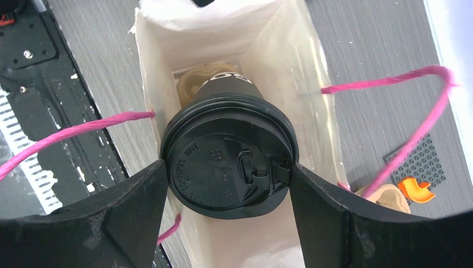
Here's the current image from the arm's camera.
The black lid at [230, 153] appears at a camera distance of 136 millimetres.
